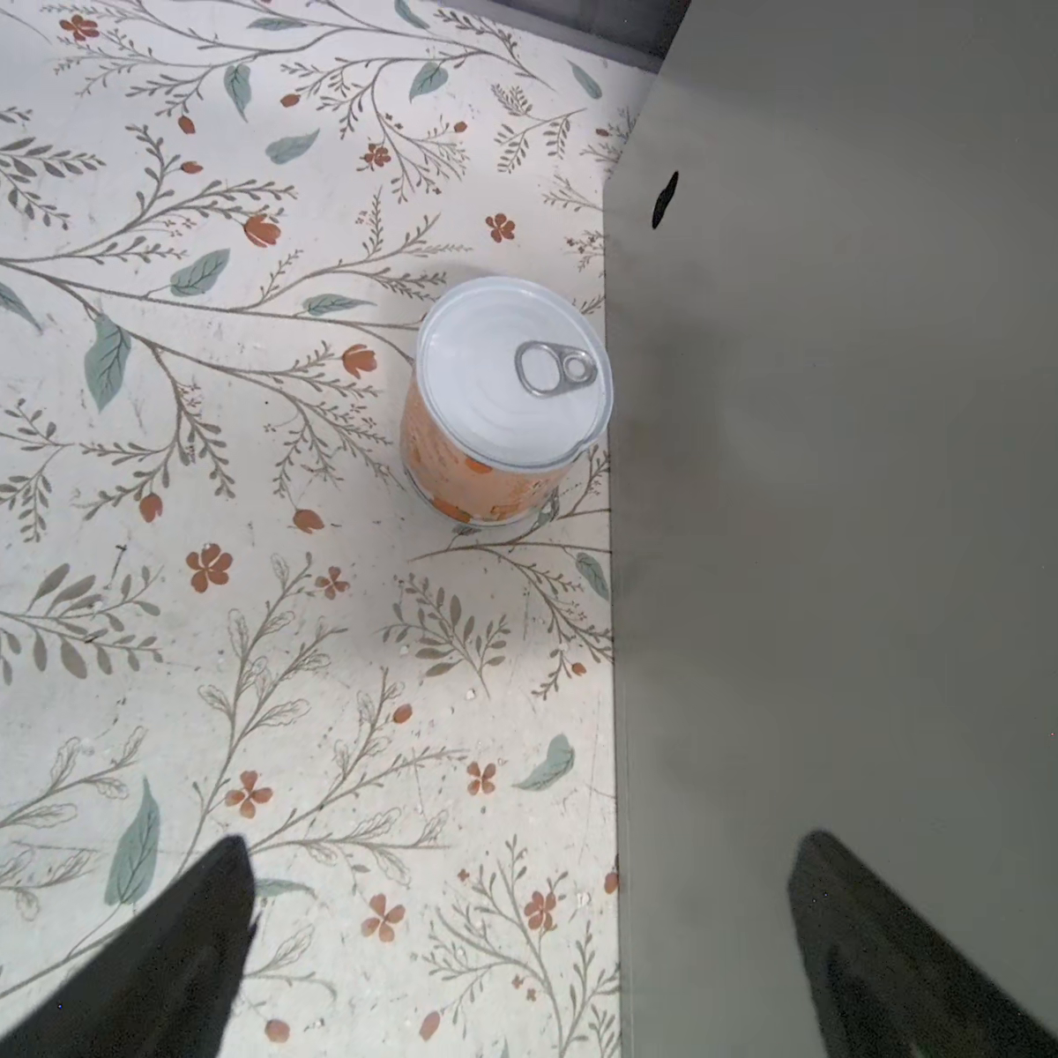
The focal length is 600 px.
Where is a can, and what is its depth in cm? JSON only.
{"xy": [513, 394], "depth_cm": 21.6}
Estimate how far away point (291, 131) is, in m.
0.295
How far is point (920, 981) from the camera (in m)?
0.066
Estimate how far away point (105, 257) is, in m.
0.252
